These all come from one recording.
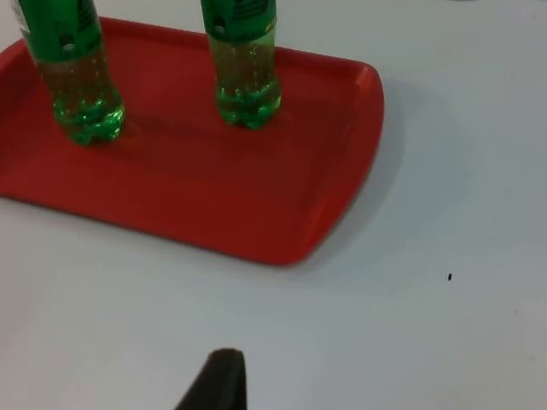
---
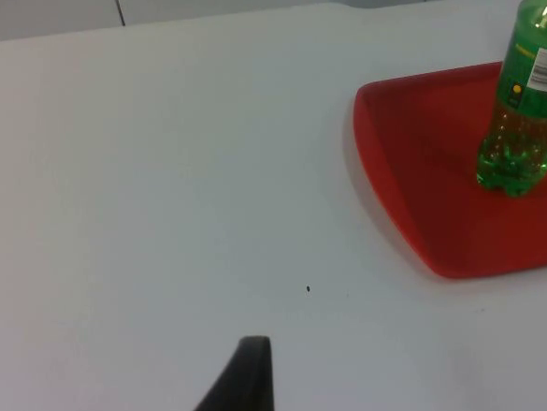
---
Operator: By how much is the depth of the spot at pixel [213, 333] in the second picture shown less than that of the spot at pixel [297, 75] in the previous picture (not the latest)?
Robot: 18.6 cm
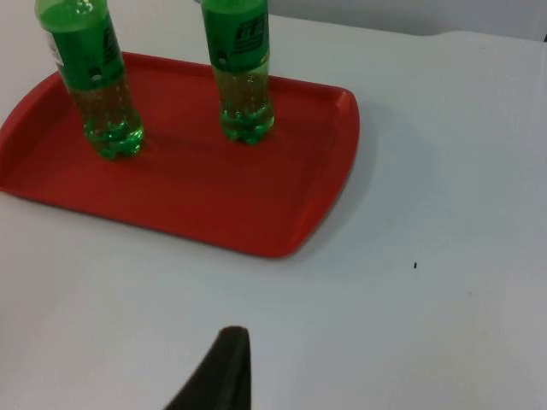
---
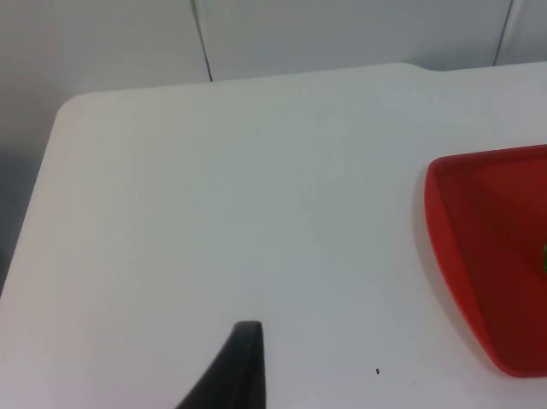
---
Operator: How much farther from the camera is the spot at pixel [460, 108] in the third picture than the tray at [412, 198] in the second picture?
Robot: 9.4 cm
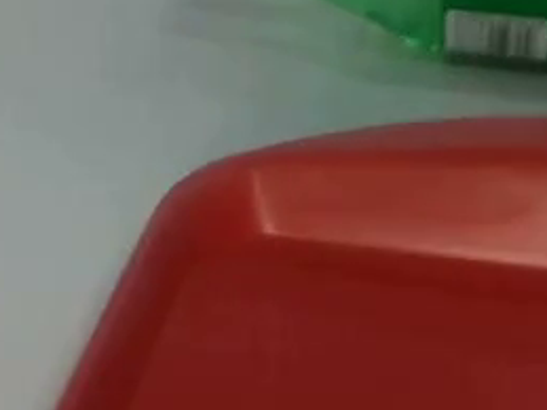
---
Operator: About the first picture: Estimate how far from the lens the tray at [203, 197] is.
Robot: 52.4 cm
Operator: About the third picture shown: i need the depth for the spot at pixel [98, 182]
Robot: 54.7 cm
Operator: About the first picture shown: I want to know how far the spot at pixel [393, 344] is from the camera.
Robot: 42.6 cm
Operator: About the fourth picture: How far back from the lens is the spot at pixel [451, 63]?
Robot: 73.6 cm
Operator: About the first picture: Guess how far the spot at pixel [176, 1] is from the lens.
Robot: 73.5 cm
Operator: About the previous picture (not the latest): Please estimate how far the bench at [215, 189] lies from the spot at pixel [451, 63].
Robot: 38.3 cm
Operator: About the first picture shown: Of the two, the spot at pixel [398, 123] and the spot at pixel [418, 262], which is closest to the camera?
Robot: the spot at pixel [418, 262]
